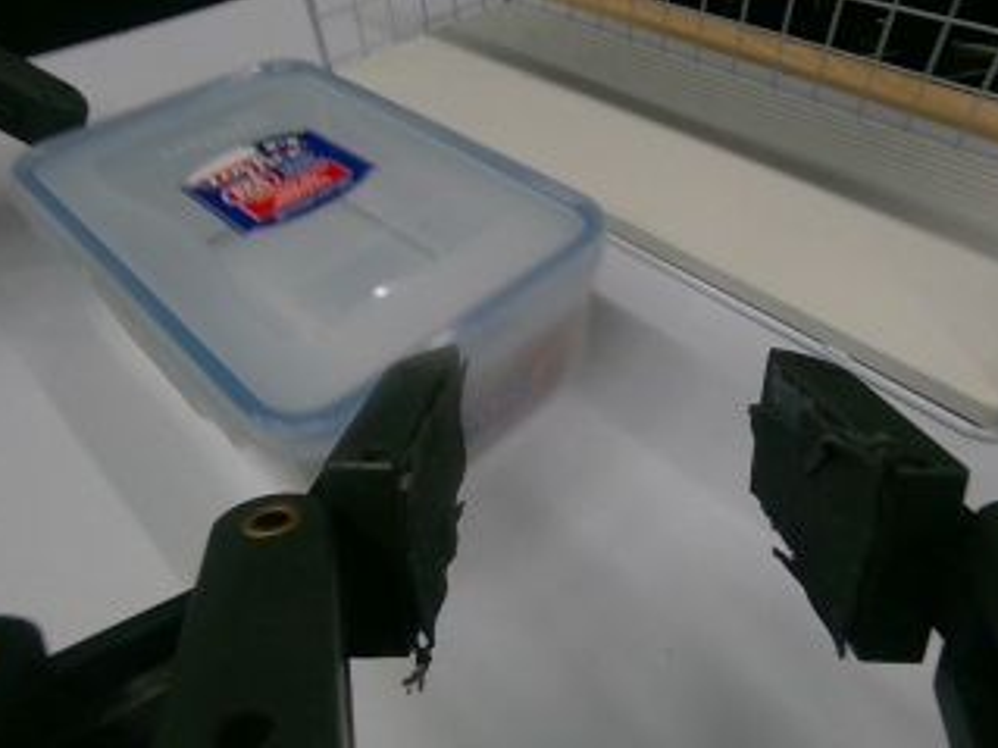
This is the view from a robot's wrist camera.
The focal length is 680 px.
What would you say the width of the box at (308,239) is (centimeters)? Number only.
20.5

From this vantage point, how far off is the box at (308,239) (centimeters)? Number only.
20.5

